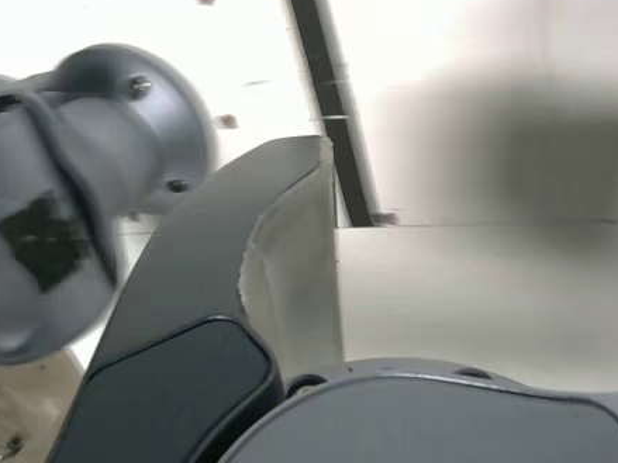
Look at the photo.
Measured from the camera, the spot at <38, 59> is 31.7 cm away.
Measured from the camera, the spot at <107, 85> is 28.8 cm away.
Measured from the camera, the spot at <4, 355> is 24.2 cm away.
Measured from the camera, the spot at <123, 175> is 27.7 cm away.
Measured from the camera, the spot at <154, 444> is 6.3 cm away.
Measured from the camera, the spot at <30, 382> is 200.5 cm away.
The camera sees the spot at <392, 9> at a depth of 23.9 cm.
